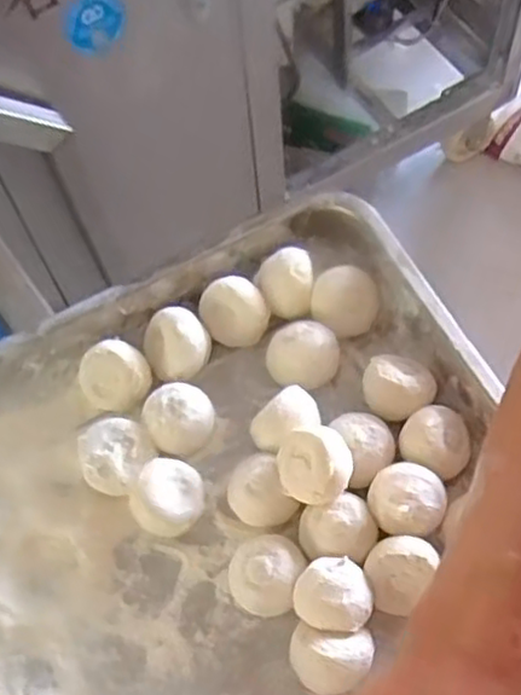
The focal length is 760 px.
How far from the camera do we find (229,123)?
1166 mm

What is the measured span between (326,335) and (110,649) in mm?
237

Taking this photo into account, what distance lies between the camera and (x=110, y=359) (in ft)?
1.63

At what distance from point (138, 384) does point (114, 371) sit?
0.057 feet

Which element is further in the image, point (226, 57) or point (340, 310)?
point (226, 57)

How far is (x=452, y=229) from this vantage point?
4.761 feet

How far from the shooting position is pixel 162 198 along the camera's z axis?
4.047 ft

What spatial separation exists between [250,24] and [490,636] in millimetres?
978

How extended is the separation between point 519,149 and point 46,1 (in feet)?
2.87

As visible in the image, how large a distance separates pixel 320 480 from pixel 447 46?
1.22m

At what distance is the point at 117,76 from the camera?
1.02 metres

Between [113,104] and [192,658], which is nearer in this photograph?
[192,658]

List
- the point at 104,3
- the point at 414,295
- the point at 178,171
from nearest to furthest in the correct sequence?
the point at 414,295
the point at 104,3
the point at 178,171

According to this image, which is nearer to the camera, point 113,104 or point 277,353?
point 277,353

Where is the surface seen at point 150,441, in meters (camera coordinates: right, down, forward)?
(-0.069, 0.061, 0.481)

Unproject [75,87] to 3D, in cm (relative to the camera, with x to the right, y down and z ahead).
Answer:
(-22.1, -30.6, 100.2)

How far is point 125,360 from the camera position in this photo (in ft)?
1.64

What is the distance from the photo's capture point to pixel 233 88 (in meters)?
1.12

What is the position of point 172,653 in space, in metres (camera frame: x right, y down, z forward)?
(-0.053, 0.183, 0.437)

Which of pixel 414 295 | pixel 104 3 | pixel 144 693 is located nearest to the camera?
pixel 144 693

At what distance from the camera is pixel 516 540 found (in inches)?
11.05

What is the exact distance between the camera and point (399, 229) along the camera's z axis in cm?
144.8

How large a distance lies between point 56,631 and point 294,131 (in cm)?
129.3
